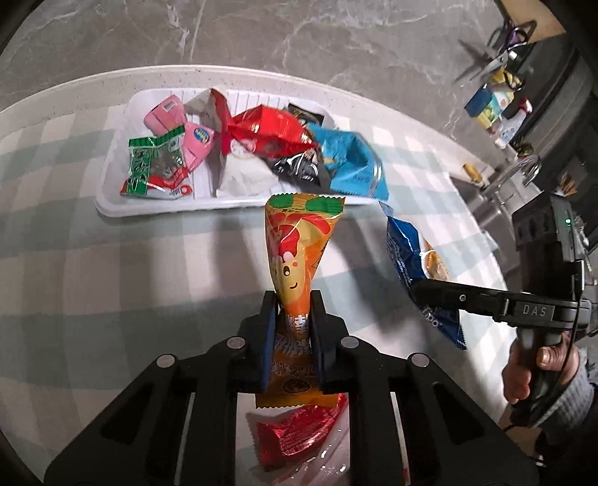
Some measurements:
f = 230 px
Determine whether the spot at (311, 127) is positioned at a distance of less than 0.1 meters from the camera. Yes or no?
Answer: no
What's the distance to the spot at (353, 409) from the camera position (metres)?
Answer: 0.054
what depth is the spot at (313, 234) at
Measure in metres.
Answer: 0.107
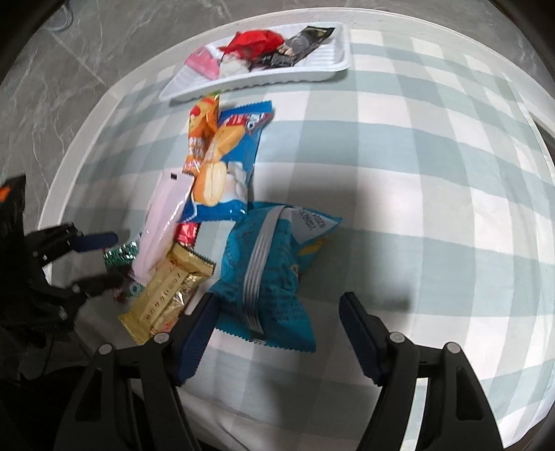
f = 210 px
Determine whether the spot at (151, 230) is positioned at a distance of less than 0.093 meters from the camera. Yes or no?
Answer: no
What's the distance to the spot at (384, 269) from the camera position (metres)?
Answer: 0.132
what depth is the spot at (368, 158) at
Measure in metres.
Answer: 0.156
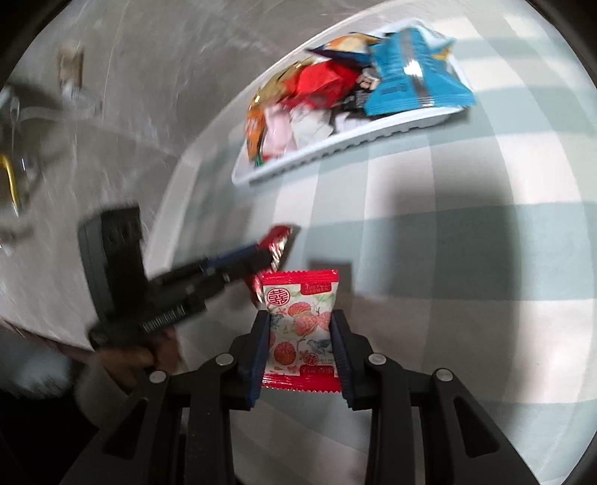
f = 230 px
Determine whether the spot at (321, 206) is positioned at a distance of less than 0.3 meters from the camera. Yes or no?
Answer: yes
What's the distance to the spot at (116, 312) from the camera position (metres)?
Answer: 0.129
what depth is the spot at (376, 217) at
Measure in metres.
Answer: 0.150
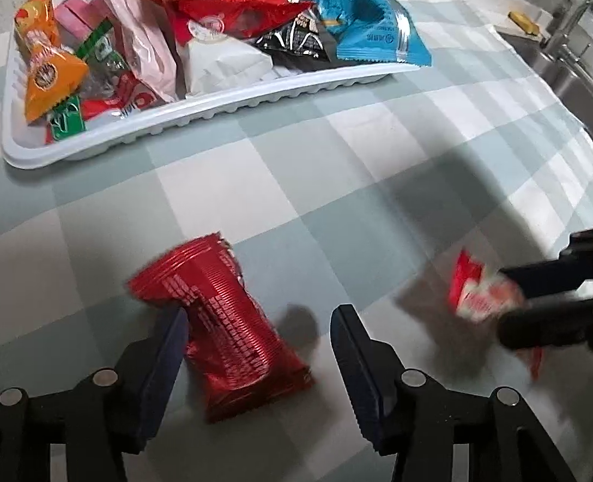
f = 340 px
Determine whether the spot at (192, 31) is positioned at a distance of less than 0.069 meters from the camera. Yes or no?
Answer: no
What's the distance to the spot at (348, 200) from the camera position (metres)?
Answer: 0.175
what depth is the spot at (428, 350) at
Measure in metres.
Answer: 0.150
